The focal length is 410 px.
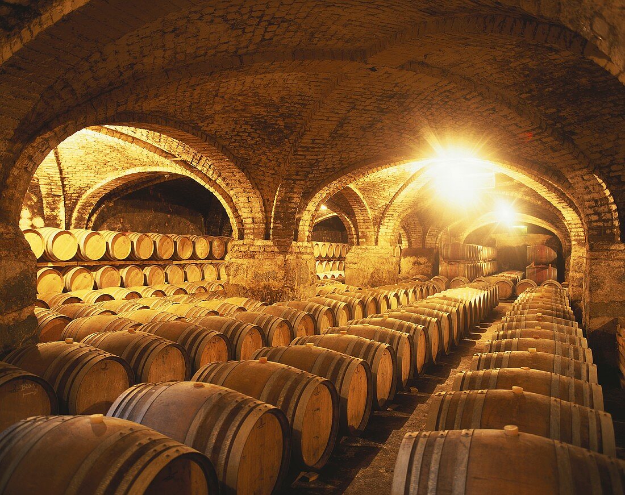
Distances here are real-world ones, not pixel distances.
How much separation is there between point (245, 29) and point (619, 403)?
5.66 meters

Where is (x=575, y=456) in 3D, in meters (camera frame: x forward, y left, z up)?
(1.66, -1.07, -0.84)

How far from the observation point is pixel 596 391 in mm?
2693

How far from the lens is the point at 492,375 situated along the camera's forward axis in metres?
2.90

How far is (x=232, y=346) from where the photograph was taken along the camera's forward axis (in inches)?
168

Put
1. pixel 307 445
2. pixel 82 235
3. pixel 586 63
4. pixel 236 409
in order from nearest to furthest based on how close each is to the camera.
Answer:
1. pixel 236 409
2. pixel 307 445
3. pixel 586 63
4. pixel 82 235

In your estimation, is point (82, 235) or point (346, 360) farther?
point (82, 235)

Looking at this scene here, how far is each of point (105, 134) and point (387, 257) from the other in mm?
8654

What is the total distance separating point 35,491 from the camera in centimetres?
151

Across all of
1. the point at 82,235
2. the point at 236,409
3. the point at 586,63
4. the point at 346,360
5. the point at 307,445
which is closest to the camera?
the point at 236,409

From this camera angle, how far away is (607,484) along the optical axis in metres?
1.56

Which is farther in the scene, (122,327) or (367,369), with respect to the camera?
(122,327)

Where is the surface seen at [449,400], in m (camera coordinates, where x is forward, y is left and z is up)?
(2.49, -0.83, -0.93)

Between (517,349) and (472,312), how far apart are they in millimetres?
4580

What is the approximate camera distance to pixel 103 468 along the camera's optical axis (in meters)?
1.54

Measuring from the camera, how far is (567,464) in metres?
1.62

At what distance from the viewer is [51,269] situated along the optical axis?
23.4 ft

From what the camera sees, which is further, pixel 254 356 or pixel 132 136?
pixel 132 136

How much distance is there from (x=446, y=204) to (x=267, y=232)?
9.70m

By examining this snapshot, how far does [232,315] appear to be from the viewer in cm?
542

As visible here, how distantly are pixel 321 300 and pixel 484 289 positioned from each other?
226 inches

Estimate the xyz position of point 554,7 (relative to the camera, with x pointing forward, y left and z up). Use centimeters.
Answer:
(248, -146, 145)

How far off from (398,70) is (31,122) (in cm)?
410
